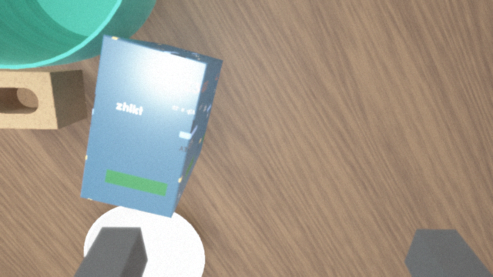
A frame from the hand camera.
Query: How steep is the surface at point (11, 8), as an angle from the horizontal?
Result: 71°.
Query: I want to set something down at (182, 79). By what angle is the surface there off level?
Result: 0°.
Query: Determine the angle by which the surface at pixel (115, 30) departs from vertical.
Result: 2°.
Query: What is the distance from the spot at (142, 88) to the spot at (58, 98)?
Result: 14.8 cm.
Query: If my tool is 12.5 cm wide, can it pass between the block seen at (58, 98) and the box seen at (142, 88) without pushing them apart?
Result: No.
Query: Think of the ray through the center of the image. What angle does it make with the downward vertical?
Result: 15°.
